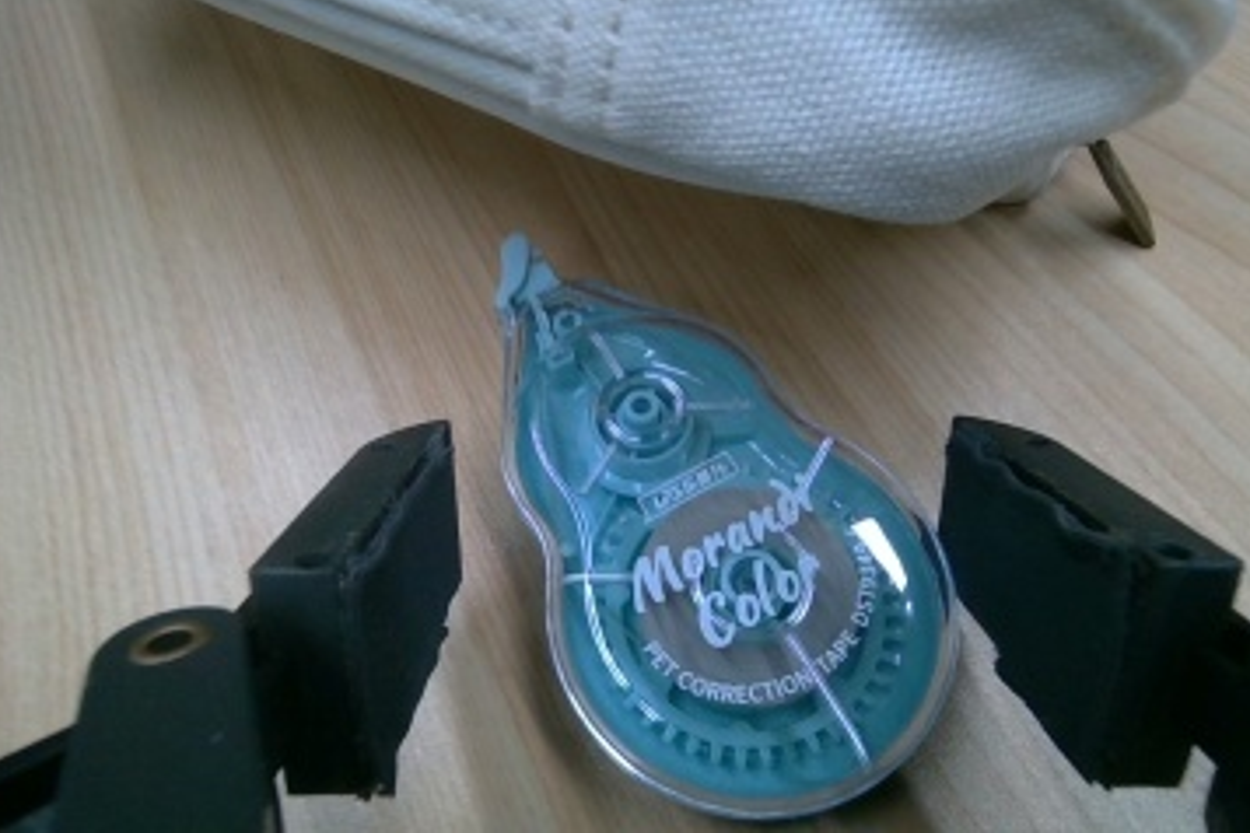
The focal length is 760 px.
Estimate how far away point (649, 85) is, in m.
0.069
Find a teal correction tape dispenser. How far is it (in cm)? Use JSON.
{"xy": [754, 614], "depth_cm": 9.7}
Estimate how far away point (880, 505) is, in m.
0.094
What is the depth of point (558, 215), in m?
0.145
